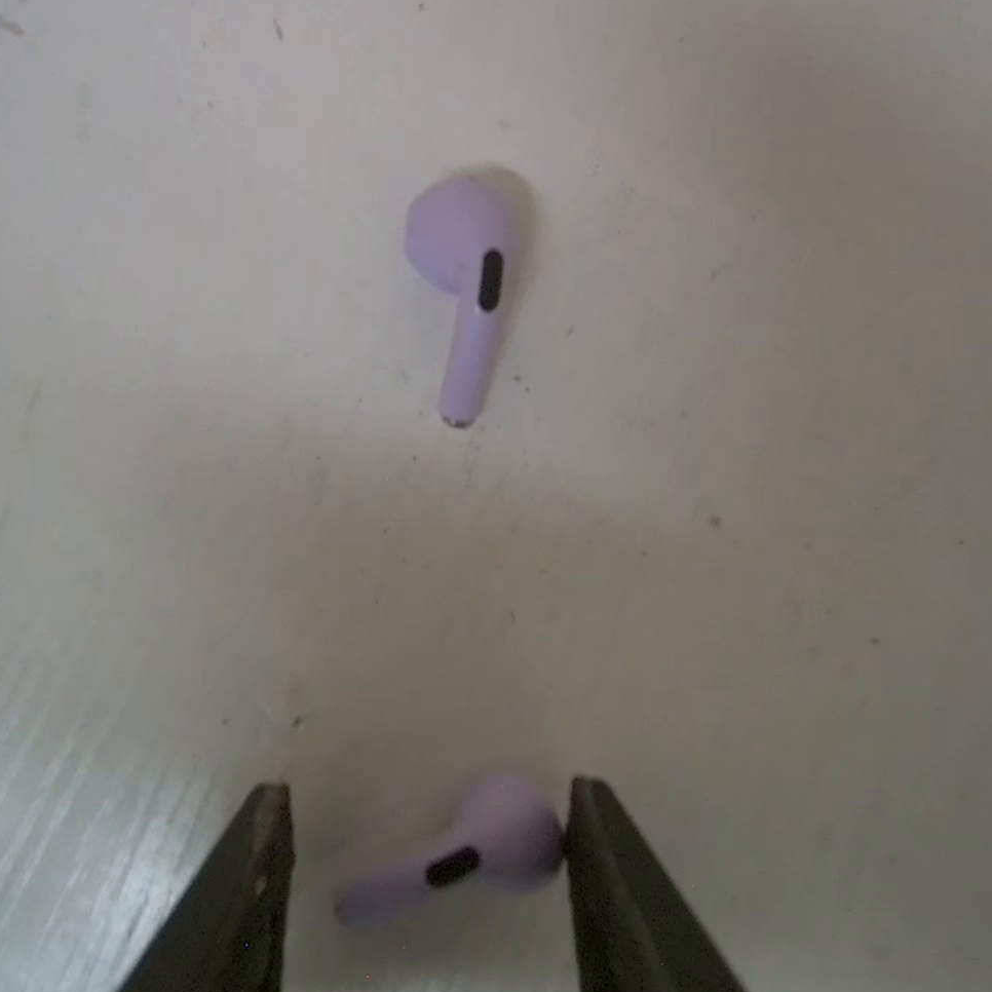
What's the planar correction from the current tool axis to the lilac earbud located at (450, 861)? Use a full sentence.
The planar move that aligns the end effector with the lilac earbud located at (450, 861) is 0 cm to the right and 1 cm down.

